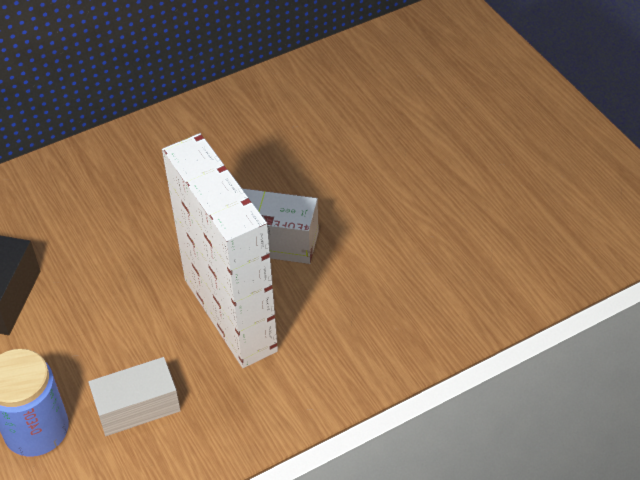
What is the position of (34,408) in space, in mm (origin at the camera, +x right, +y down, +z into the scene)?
(-357, 211, 1481)

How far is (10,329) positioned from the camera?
5.540ft

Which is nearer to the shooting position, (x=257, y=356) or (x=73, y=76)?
(x=257, y=356)

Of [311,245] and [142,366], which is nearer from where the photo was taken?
[142,366]

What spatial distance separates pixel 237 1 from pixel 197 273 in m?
0.64

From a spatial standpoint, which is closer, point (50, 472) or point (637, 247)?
point (50, 472)

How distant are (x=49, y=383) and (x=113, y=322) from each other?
0.718 feet

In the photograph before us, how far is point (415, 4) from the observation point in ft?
7.04

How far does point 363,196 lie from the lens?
1847 mm

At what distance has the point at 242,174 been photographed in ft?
6.18

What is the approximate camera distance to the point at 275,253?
175.8cm

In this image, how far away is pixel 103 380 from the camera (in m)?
1.57

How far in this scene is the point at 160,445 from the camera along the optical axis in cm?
156.9

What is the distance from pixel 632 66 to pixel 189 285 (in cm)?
199.5

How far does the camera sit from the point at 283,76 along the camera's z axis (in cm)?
202.9

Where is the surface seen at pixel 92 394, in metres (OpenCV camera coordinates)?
(-0.300, 0.204, 1.561)

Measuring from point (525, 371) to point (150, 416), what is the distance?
1.904 ft
